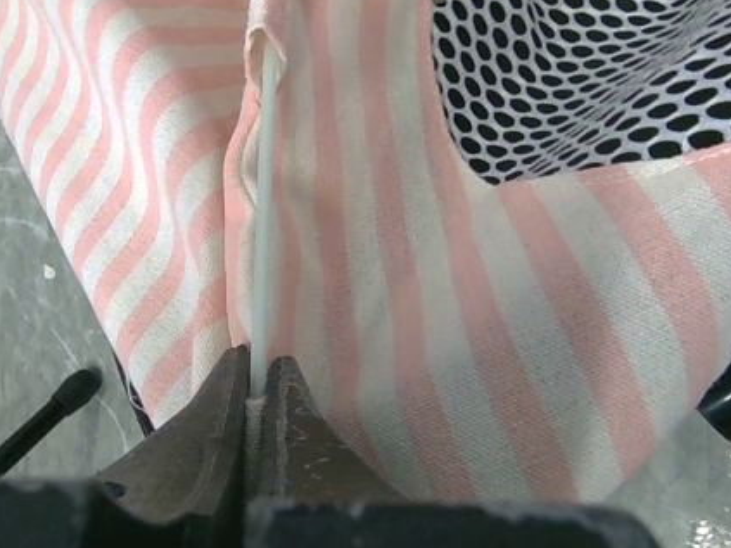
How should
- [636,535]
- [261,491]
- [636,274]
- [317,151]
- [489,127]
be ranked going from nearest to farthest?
[636,535] → [261,491] → [636,274] → [317,151] → [489,127]

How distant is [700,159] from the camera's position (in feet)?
0.50

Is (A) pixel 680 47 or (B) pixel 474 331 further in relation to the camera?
(A) pixel 680 47

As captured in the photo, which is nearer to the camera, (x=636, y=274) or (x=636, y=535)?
(x=636, y=535)

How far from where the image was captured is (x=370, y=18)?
17.9 cm

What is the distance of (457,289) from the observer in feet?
0.53

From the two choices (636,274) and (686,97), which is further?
(686,97)

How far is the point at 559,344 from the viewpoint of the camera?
5.90 inches

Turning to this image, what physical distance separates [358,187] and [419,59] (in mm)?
41

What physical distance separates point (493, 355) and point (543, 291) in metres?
0.02

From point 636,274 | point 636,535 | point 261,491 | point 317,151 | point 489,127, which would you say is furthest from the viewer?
point 489,127

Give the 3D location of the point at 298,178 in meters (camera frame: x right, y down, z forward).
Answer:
(-0.017, -0.023, 0.165)

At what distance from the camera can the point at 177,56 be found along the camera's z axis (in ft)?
0.60

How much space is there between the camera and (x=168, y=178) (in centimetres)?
17.0

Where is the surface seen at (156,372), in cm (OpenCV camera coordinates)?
(-5.3, 2.5, 16.7)

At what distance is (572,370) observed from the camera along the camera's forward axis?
0.484 feet

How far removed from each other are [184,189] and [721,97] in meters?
0.13

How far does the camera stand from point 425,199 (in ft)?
0.57

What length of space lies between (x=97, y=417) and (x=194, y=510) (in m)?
0.36

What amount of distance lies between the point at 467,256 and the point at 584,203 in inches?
1.13

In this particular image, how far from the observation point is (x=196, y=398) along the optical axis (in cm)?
11.0

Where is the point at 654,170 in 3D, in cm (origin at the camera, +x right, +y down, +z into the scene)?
(6.3, -2.3, 15.6)

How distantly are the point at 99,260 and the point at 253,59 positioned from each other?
7.3 centimetres
